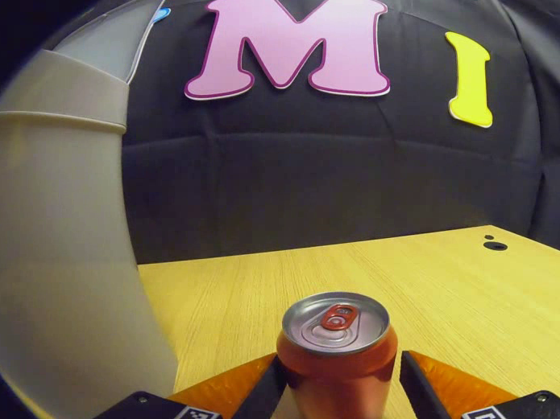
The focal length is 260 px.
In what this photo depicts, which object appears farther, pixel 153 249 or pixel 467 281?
pixel 153 249

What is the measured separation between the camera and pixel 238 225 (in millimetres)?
487

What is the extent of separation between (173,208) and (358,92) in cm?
41.3

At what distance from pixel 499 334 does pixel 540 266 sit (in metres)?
0.269

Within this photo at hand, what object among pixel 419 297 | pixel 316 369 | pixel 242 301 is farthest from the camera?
pixel 242 301

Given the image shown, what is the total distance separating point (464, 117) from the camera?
0.427m

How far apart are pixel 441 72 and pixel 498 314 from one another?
20.83 inches

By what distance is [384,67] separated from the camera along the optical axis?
0.397 m

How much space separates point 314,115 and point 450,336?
1.410 ft

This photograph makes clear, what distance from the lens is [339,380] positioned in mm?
89

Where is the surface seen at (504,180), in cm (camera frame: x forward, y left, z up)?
(47.5, -55.8, 11.4)

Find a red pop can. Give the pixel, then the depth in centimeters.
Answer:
(337, 365), 9.1 centimeters

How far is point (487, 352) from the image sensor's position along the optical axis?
15.3 centimetres

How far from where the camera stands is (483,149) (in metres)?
0.450

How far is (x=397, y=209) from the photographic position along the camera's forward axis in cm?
49.5

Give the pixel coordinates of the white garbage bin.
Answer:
[52, 270]

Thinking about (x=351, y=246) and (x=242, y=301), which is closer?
(x=242, y=301)

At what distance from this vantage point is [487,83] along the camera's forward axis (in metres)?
0.396

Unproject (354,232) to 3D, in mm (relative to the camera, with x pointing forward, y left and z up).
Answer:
(508, -152, -53)
